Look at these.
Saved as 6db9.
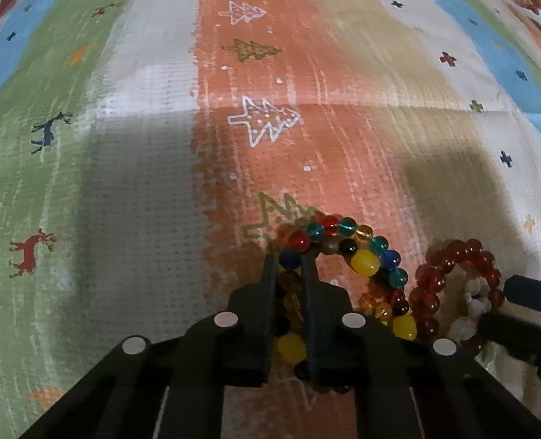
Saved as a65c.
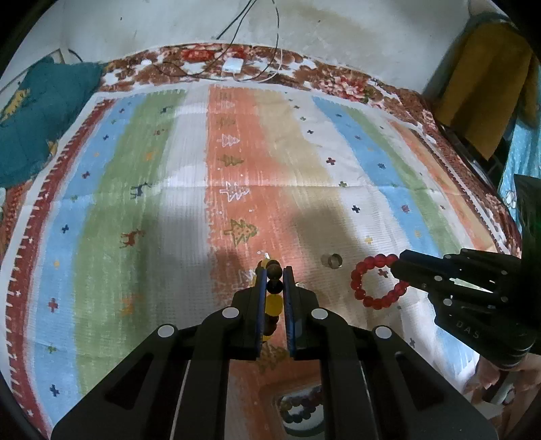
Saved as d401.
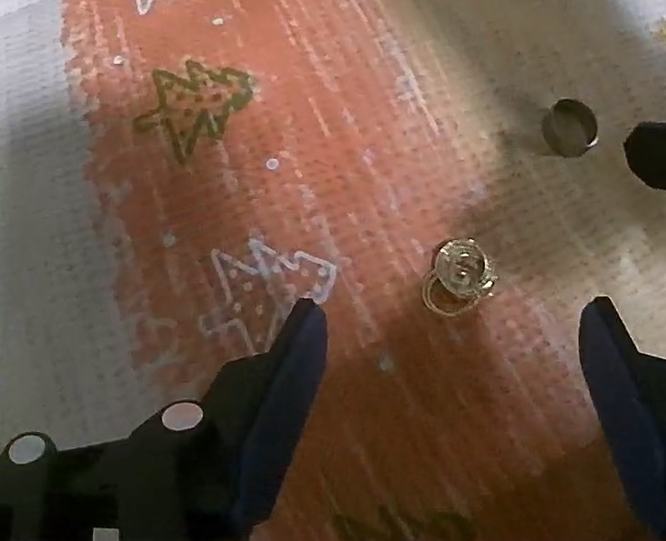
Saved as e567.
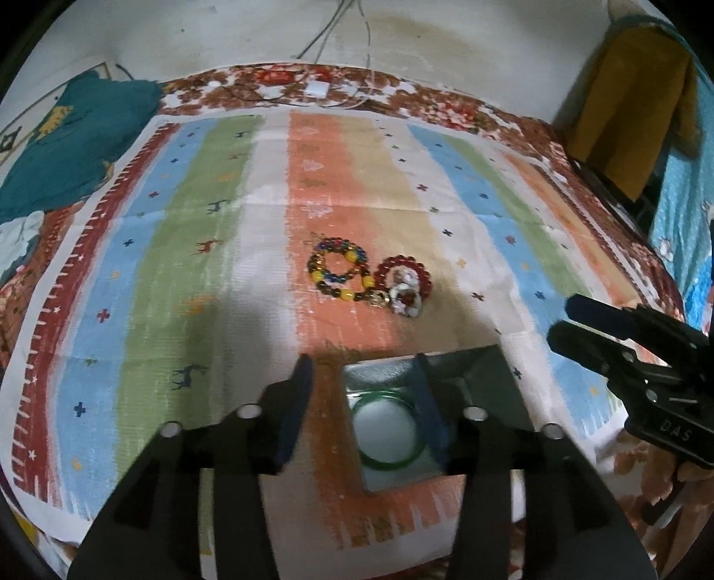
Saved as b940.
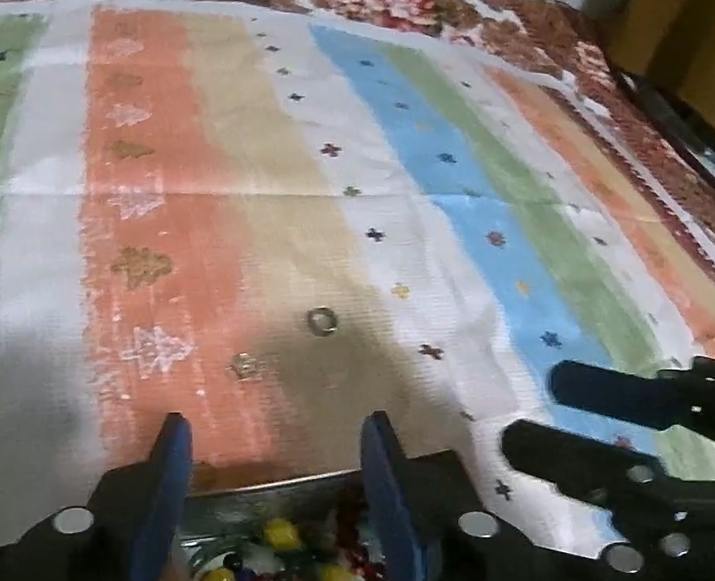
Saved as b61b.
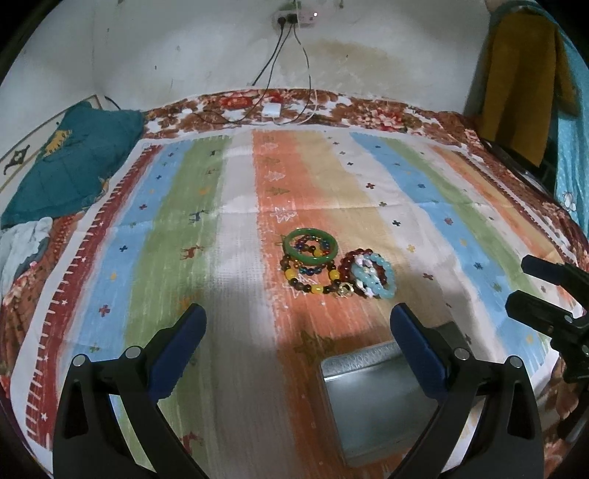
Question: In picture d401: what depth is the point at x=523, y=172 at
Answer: Approximately 17.3 cm.

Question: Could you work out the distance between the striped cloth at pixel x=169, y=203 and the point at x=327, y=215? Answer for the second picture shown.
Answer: Approximately 23.1 cm.

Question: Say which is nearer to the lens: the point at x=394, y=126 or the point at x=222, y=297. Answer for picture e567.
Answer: The point at x=222, y=297.

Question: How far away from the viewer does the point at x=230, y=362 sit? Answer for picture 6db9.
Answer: Approximately 7.3 cm.

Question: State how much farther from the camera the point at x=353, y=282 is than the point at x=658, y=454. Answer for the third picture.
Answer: Approximately 9.4 cm.

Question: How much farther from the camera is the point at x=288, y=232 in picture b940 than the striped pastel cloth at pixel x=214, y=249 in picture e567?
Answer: 10.7 cm.

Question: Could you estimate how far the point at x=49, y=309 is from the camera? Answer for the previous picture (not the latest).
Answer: Approximately 27.4 cm.

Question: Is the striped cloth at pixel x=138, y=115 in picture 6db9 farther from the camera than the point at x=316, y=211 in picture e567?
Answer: No.

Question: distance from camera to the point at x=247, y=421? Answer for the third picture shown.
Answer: Approximately 8.7 cm.

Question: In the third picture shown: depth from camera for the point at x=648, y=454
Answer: Approximately 7.2 cm.

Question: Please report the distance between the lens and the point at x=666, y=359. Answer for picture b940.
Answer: Approximately 48.6 cm.

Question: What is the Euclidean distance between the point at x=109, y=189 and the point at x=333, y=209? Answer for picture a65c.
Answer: Approximately 36.0 cm.

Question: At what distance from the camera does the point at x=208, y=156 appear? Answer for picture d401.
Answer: Approximately 17.3 cm.

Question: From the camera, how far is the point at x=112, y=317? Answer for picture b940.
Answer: Approximately 29.0 cm.

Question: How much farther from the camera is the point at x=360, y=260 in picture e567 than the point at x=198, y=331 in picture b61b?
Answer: 23.3 cm.

